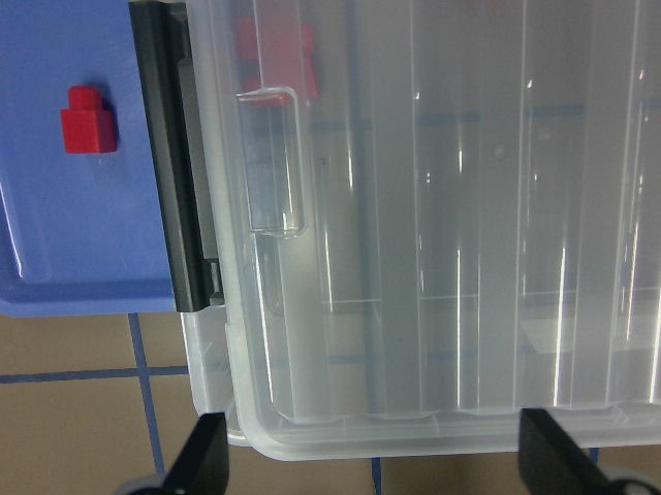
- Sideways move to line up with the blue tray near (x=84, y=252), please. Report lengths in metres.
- 0.26 metres to the left.
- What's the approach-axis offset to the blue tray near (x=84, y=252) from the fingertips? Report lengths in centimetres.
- Still 30 centimetres.
